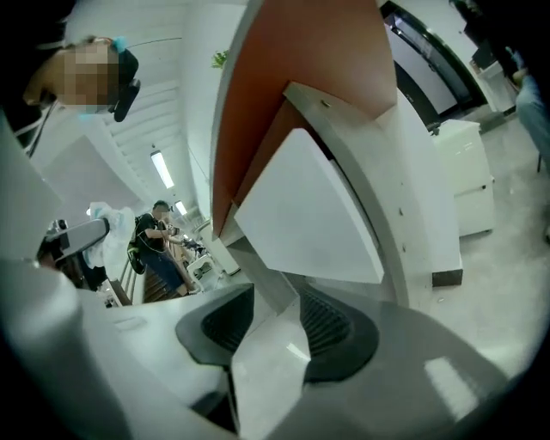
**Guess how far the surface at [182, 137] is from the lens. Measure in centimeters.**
Approximately 176.0 centimeters.

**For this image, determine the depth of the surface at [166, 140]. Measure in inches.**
Approximately 67.2 inches.

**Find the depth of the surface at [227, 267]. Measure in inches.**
The surface at [227, 267] sits about 61.3 inches away.

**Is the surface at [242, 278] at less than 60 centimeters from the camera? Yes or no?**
No.

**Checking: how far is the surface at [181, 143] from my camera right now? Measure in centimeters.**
Looks like 197.9 centimeters.

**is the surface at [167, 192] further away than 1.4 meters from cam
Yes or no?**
Yes.

